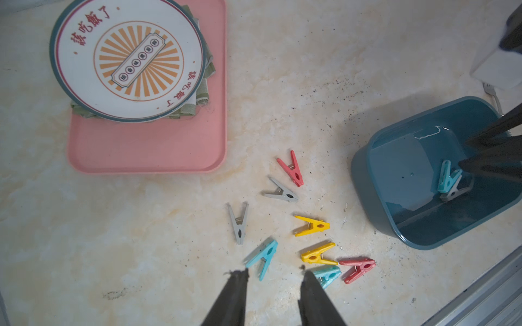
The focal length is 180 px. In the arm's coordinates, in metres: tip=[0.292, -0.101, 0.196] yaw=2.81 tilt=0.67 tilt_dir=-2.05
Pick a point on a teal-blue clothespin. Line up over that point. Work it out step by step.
Teal-blue clothespin: pixel (444, 183)
Where the gripper would land: (252, 232)
Error right in the picture ≈ 0.322 m
Error up in the picture ≈ 0.070 m
Picture right, in the arm's axes = (cos(yaw), sin(yaw)) = (cos(2.81), sin(2.81)) = (-0.946, 0.326)
Picture up, in the arm's axes = (-sin(yaw), cos(yaw)) = (-0.326, -0.946)
Move = error right × picture right + error up × picture up = 0.322 × (-0.946, 0.326) + 0.070 × (-0.326, -0.946) = (-0.327, 0.039) m
Target = tip + move = (0.292, -0.101) + (-0.327, 0.039) = (-0.035, -0.062) m
Length of the move = √((-0.327)² + 0.039²) = 0.329 m
Lined up to begin with (within 0.02 m)? 0.329 ≥ 0.02, so no
